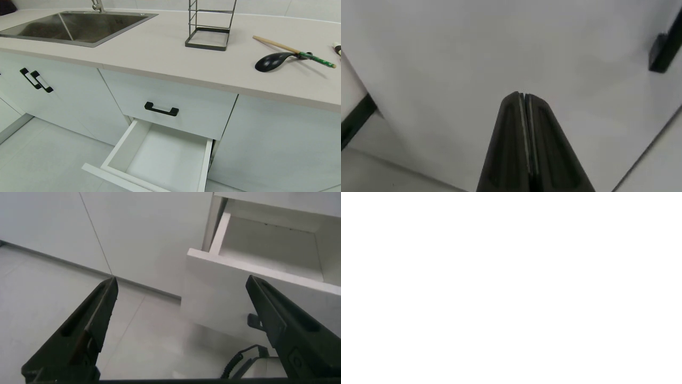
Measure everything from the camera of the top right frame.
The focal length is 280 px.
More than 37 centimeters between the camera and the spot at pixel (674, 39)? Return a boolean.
false

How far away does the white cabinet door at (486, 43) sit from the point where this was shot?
Looks like 24.4 centimeters.

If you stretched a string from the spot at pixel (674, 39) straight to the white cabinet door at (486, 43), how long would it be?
Looks like 14.1 centimeters.

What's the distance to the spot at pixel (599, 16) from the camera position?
The camera is 19.1 centimeters from the spot at pixel (599, 16).

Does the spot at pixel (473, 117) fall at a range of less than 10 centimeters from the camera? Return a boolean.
false

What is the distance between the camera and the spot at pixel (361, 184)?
Close to 66.6 centimeters.

